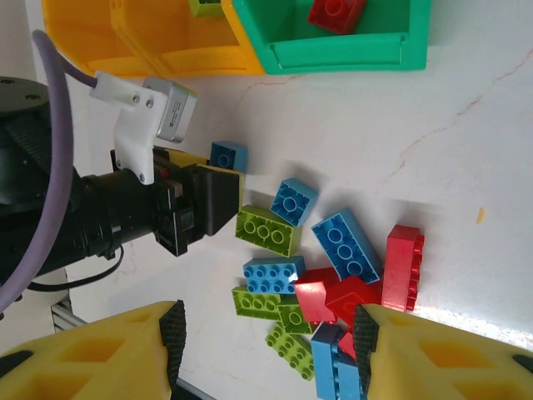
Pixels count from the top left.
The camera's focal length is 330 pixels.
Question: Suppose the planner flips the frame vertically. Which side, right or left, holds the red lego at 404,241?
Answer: right

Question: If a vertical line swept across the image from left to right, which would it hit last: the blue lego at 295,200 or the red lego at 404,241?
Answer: the red lego

